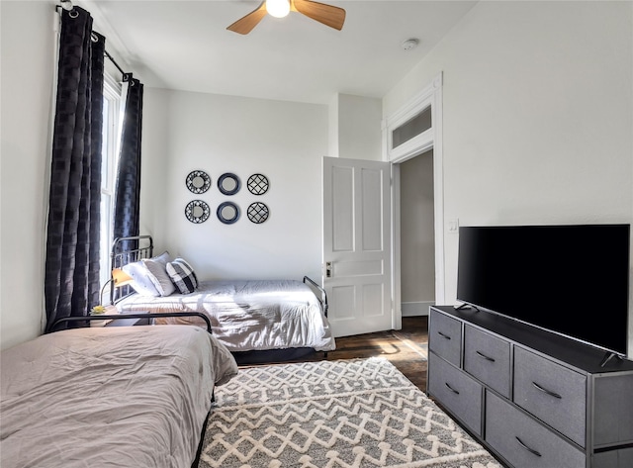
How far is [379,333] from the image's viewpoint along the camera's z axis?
3.76 meters

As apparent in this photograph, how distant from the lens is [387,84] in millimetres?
3715

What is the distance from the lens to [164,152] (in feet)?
12.9

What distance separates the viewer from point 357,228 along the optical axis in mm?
3723

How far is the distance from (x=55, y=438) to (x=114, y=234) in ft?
8.61

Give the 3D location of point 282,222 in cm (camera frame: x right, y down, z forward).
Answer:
(-47, -16, 422)

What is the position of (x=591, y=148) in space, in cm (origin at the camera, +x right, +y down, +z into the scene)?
(141, -43, 157)

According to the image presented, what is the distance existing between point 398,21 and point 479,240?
1.95 meters

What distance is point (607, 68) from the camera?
150cm

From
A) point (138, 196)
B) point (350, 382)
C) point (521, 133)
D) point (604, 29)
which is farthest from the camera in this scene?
point (138, 196)

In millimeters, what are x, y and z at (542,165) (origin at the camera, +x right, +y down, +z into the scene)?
(1354, -409, 1840)

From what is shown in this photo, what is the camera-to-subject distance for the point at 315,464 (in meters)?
1.65

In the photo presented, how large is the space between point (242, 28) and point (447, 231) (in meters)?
2.29

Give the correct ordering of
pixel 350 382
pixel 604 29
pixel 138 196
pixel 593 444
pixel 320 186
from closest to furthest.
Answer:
1. pixel 593 444
2. pixel 604 29
3. pixel 350 382
4. pixel 138 196
5. pixel 320 186

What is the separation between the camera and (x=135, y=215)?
3395 millimetres

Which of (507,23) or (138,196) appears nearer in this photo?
(507,23)

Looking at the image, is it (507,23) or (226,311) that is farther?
(226,311)

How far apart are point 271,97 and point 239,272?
94.0 inches

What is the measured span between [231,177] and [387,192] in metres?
2.03

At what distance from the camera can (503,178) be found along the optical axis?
2.13m

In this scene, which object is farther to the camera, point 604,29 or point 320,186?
point 320,186

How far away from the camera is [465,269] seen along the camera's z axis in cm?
219

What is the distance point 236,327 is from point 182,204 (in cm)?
197
